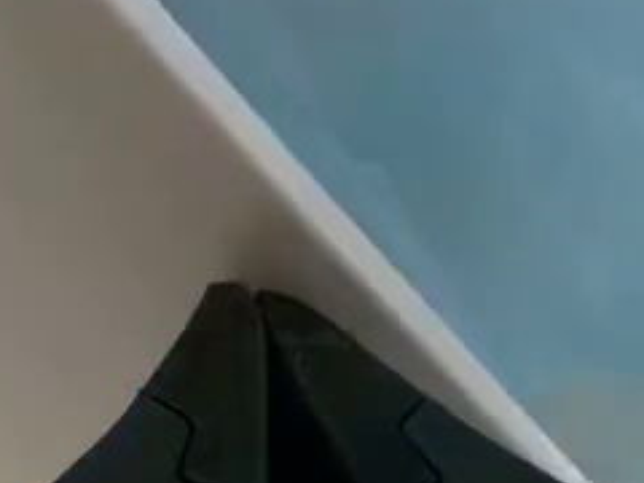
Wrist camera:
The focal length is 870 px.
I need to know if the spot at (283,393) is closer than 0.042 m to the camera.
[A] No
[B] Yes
A
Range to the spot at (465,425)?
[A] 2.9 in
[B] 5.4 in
A
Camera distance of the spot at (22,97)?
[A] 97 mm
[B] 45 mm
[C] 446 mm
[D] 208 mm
A
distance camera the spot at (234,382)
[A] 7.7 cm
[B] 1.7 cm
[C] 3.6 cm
A
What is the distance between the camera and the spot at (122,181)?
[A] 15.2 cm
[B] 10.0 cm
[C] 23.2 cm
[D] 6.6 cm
B
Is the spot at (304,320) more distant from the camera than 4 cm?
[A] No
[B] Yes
B
